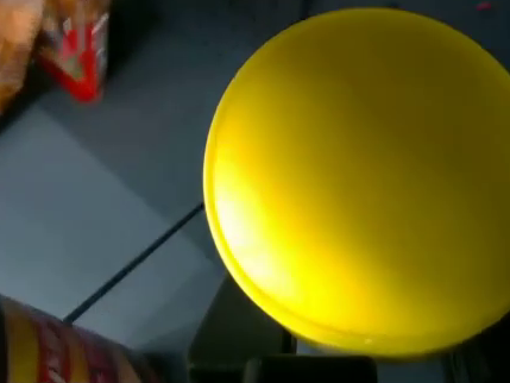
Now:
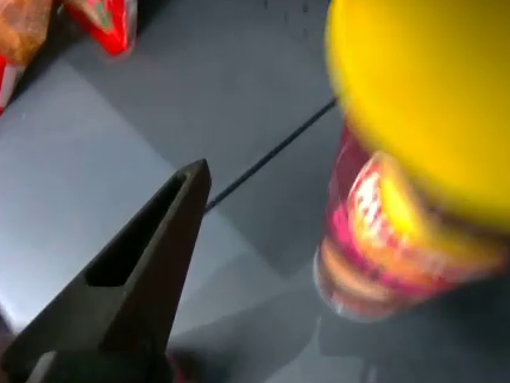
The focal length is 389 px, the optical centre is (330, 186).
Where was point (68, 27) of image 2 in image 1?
[42, 78]
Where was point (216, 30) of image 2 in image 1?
[178, 78]
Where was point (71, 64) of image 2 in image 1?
[45, 109]
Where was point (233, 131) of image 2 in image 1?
[193, 165]
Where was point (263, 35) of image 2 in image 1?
[219, 81]
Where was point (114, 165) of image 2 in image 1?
[85, 198]
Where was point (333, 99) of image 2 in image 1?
hidden
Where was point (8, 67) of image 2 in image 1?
out of view
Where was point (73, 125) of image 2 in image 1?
[46, 163]
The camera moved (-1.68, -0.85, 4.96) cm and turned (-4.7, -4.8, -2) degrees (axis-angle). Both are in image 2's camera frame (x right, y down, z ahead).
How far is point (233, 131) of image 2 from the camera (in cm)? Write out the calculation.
Match in image 1: (193, 165)
Lens distortion: small
Without the rotation = (193, 165) rotated by (4.7, 4.8, 2) degrees = (229, 130)
Shift in x = 229 - 233 = -4 px, too small to triangulate
Depth by eye ≈ 29.8 cm
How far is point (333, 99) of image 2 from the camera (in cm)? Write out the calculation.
Match in image 1: hidden, so can't triangulate
Depth by eye ≈ 31.5 cm
